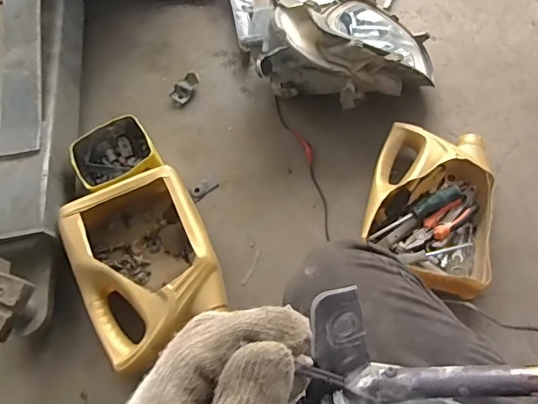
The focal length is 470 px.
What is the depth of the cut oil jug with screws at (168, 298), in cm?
77.5
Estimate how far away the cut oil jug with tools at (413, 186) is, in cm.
82.3
